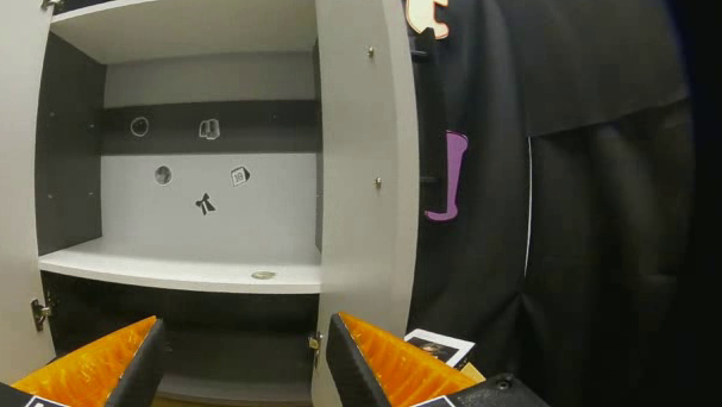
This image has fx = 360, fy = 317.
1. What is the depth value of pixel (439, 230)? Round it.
105 centimeters
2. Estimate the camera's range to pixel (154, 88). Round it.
68 centimeters
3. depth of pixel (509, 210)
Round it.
111 centimeters
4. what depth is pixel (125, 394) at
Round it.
8 centimeters
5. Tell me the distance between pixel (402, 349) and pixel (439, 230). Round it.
95 centimeters
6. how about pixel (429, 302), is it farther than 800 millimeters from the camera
yes
